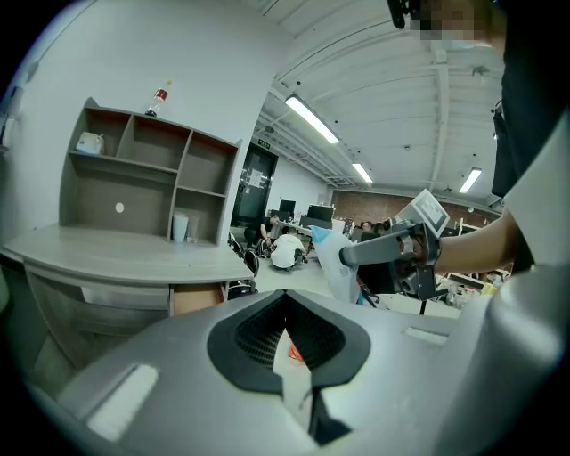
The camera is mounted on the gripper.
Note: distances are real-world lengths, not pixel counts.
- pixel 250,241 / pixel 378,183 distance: 478 centimeters
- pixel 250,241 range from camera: 279 centimeters
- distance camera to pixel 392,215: 392 centimeters
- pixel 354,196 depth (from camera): 495 centimeters
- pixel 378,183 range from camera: 422 centimeters
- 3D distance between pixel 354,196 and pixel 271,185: 337 centimeters
